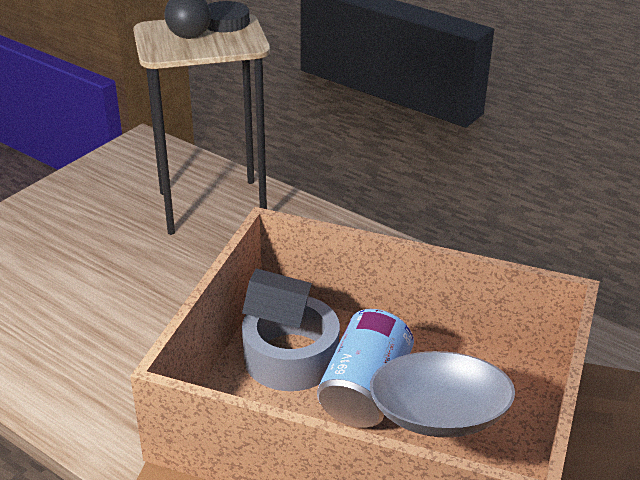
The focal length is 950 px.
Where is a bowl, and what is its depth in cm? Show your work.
Location: (442, 393)
Edges: (371, 394), (514, 394)
Size in the image = 514 - 371 = 143 px
Actual size ≈ 13.9 cm
Distance = focal length · actual size / size in the image = 950 · 13.9 / 143 = 92.3 cm
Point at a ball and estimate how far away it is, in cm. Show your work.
Location: (187, 17)
Edges: (165, 19), (210, 19)
Size in the image = 210 - 165 = 45 px
Actual size ≈ 5.4 cm
Distance = focal length · actual size / size in the image = 950 · 5.4 / 45 = 114.0 cm
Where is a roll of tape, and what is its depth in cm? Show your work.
Location: (291, 362)
Edges: (244, 360), (338, 335)
Size in the image = √((338 - 244)² + (360 - 335)²) = 97 px
Actual size ≈ 10.7 cm
Distance = focal length · actual size / size in the image = 950 · 10.7 / 97 = 104.8 cm
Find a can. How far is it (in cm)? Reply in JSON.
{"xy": [359, 365], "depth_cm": 96.7}
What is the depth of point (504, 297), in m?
1.06
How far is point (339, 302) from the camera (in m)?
1.15
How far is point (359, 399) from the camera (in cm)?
96.0
